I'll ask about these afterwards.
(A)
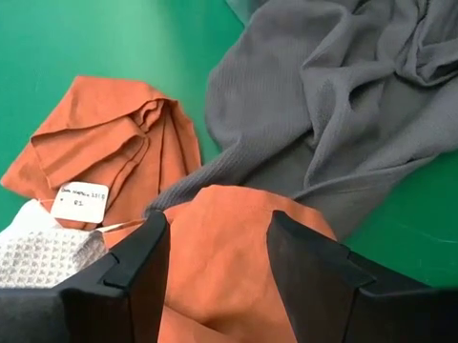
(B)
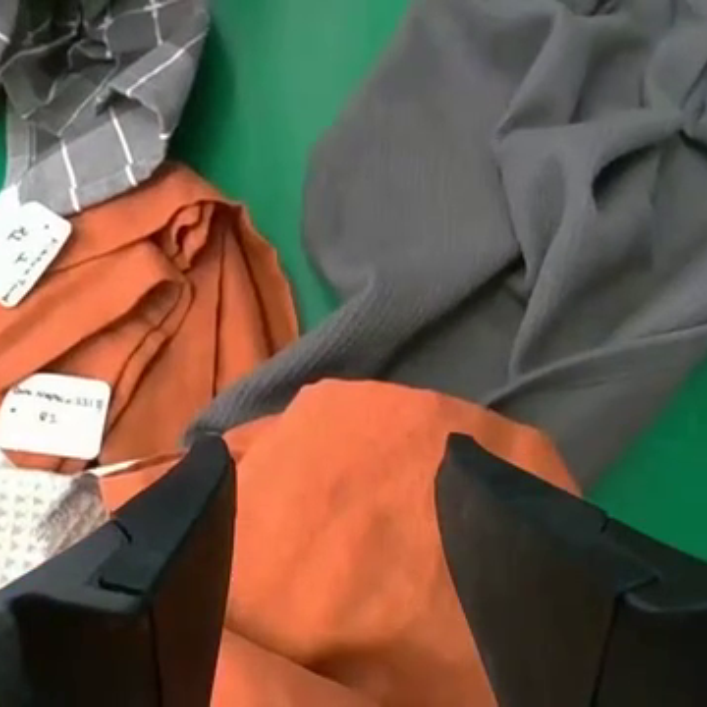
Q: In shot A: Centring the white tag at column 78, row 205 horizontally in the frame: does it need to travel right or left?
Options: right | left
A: right
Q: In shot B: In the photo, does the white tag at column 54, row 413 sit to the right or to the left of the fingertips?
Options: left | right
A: left
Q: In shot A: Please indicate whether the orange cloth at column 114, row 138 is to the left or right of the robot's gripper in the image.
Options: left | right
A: left
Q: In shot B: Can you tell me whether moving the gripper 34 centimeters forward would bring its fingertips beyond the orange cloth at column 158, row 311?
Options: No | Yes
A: Yes
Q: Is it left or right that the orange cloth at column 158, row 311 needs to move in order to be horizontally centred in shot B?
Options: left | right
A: right
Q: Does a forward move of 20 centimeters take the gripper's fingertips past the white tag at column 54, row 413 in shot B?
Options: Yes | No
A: Yes
